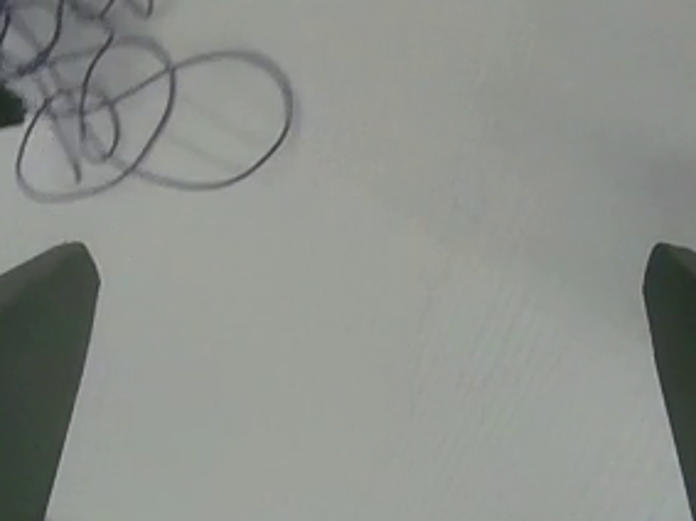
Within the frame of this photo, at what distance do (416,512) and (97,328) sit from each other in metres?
0.178

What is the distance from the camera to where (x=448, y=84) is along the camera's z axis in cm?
35.1

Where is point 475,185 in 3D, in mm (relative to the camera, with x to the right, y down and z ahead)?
(47, -28, 349)

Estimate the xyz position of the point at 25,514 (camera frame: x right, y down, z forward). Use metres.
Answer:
(-0.042, 0.033, 0.129)

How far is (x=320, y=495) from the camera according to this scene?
398 millimetres

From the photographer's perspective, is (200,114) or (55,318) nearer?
(55,318)

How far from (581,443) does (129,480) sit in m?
0.220

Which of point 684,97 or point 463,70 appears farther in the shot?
point 463,70

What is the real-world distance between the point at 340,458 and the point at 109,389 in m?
0.128

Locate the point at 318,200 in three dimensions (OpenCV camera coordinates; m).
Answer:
(-0.012, -0.025, 0.385)

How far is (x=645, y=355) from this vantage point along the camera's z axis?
12.67 inches

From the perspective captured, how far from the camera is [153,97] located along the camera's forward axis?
0.427 metres

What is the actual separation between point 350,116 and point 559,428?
14.0 cm

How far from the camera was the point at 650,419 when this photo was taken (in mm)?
323

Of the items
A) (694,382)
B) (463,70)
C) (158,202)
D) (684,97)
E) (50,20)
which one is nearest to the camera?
(694,382)

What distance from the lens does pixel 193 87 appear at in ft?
1.359

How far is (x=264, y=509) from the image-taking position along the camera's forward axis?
0.414 metres

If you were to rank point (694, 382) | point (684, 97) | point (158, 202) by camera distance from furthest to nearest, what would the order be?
point (158, 202) → point (684, 97) → point (694, 382)

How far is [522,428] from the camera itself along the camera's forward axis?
13.72 inches

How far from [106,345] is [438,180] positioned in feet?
0.623

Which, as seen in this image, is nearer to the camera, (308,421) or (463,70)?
(463,70)

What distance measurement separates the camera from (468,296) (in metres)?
0.355

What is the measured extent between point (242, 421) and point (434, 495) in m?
0.092
